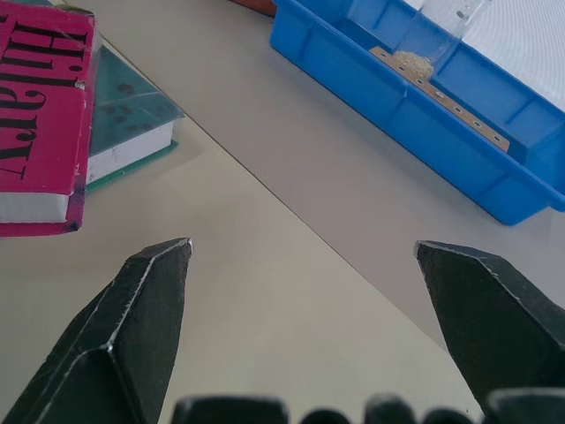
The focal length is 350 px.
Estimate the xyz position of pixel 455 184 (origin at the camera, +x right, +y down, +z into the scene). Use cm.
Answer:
(18.2, -2.8, 35.7)

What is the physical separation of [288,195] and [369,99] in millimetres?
156

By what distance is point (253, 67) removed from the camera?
14.47 inches

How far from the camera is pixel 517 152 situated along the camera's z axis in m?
0.462

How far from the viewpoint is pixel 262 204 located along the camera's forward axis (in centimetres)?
26.1

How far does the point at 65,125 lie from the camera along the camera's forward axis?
16.6 cm

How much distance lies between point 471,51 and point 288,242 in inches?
15.78

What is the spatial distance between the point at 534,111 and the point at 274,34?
35.9cm

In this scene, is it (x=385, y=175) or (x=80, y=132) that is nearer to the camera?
(x=80, y=132)

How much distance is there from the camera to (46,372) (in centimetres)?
5.4

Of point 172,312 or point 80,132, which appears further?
point 80,132

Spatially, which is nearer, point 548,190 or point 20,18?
point 20,18

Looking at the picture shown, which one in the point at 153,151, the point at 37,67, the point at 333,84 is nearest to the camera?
the point at 37,67

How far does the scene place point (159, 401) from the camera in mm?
71

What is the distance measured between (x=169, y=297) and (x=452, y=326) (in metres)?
0.068

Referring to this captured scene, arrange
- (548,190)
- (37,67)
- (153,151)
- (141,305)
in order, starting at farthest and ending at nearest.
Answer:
(548,190) > (153,151) > (37,67) > (141,305)

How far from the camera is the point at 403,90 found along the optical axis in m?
0.327

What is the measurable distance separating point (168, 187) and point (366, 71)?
22.5cm

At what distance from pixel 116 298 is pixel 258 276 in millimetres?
158

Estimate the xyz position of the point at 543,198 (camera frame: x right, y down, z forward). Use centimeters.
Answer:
(23.9, -1.2, 31.2)

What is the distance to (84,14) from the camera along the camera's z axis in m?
0.220

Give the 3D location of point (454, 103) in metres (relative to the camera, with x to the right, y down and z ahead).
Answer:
(0.201, -0.123, 0.397)

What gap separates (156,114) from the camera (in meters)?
0.232
